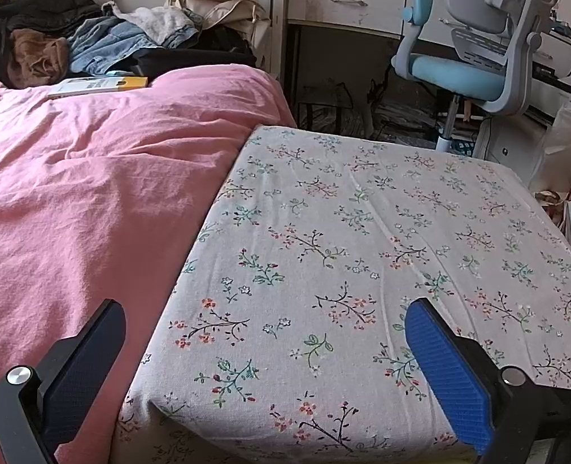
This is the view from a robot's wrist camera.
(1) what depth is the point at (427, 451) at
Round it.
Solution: 19 centimetres
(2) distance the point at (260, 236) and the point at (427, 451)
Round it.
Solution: 25 centimetres
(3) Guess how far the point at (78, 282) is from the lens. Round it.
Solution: 23 centimetres
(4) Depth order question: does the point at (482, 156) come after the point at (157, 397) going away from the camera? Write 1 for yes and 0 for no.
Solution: 1
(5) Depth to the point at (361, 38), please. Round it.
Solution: 142 centimetres
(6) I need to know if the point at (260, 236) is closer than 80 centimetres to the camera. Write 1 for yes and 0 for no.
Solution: 1
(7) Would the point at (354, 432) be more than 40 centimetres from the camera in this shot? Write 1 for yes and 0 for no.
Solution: 0
